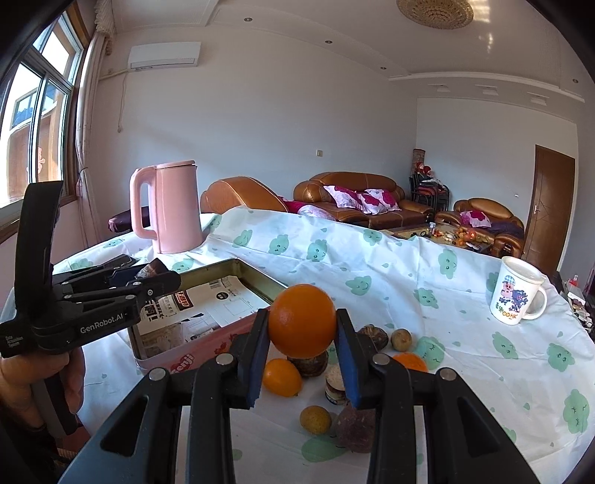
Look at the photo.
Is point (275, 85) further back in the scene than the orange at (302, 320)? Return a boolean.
true
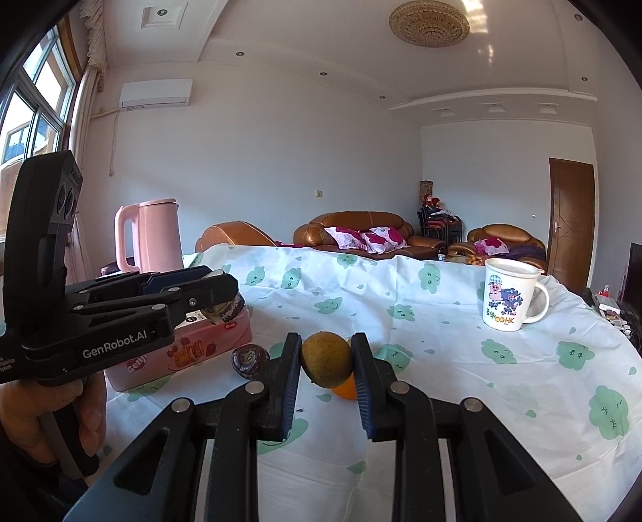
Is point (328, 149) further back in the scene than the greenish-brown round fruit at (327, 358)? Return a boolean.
true
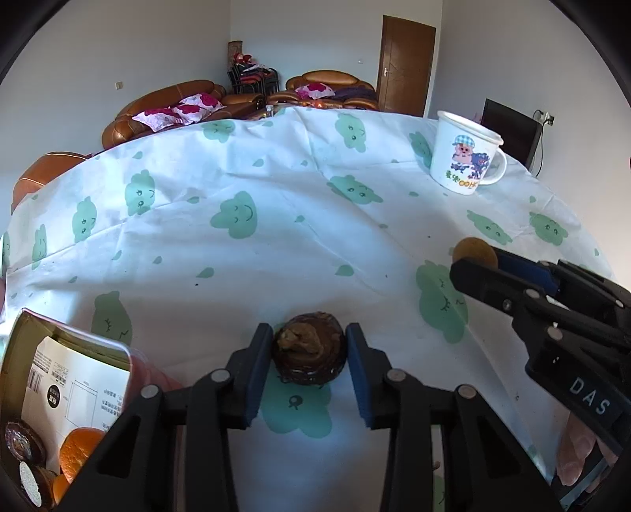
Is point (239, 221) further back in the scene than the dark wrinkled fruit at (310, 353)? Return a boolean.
true
